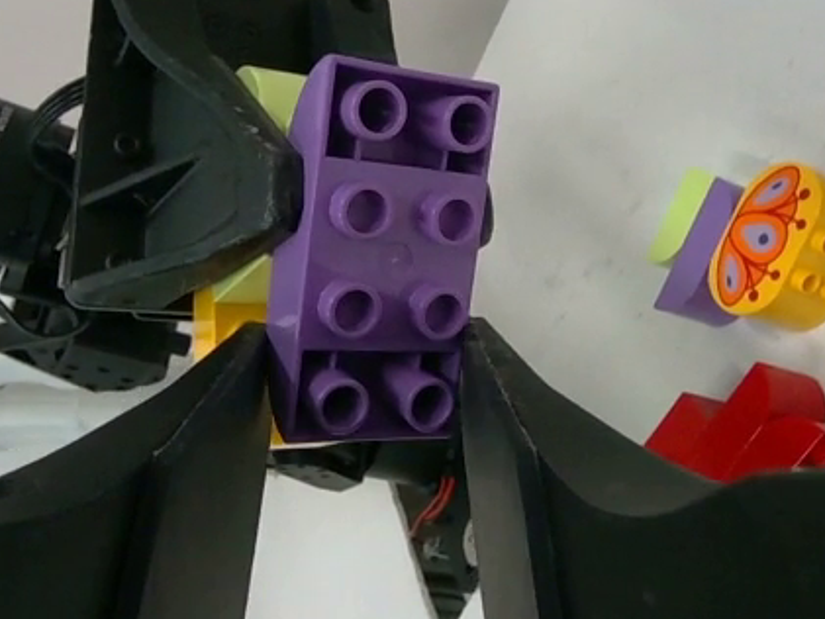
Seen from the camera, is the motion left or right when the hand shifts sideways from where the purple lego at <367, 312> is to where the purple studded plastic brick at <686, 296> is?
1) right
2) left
1)
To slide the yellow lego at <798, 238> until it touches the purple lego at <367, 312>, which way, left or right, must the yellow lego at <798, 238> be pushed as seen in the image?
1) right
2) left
2)
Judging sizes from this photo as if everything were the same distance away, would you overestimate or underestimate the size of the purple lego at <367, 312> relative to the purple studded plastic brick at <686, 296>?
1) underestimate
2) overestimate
2)
